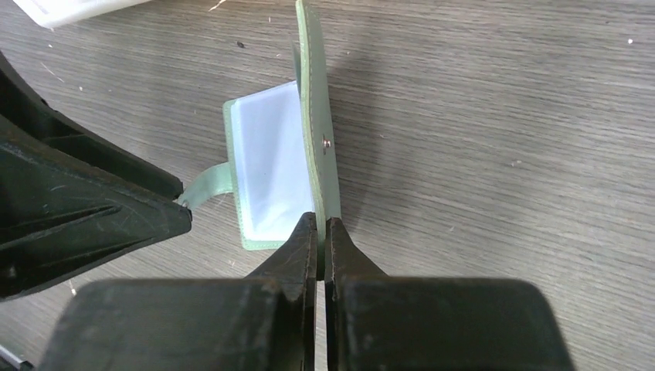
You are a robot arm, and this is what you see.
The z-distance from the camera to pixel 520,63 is 17.0 cm.
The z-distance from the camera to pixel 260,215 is 22.1 cm.
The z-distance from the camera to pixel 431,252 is 19.2 cm.
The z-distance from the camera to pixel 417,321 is 3.2 cm.
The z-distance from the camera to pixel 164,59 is 25.3 cm.
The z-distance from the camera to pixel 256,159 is 21.9 cm.
